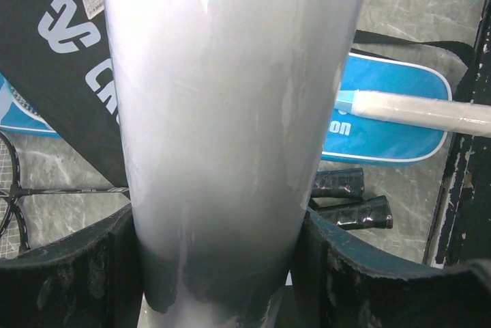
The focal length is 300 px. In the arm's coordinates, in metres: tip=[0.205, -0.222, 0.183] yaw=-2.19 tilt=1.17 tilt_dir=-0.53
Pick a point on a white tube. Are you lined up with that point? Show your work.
White tube: pixel (476, 119)
Spot straight below the gripper: (221, 200)
Error right in the image ≈ 0.188 m
Error up in the image ≈ 0.082 m
Image right, in the arm's axes = (cos(yaw), sin(yaw)) = (cos(-2.19), sin(-2.19)) = (-0.580, -0.814)
Image up, in the arm's axes = (-sin(yaw), cos(yaw)) = (0.814, -0.580)
Move = error right × image right + error up × image up = 0.188 × (-0.580, -0.814) + 0.082 × (0.814, -0.580) = (-0.042, -0.201) m
New position = tip + move = (0.205, -0.222) + (-0.042, -0.201) = (0.163, -0.423) m
Length of the move = √((-0.042)² + (-0.201)²) = 0.205 m
Lined up (within 0.02 m)? 0.205 ≥ 0.02, so no
